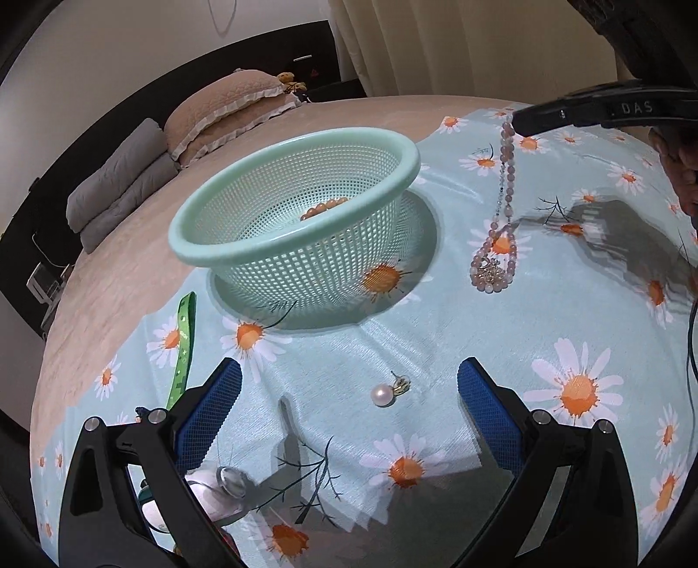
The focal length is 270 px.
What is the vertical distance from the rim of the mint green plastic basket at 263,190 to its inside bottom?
6.8 cm
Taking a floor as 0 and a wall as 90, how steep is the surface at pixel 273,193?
76°
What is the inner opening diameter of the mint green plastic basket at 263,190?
19.7 cm
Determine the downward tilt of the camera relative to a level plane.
44°
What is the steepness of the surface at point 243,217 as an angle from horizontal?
75°
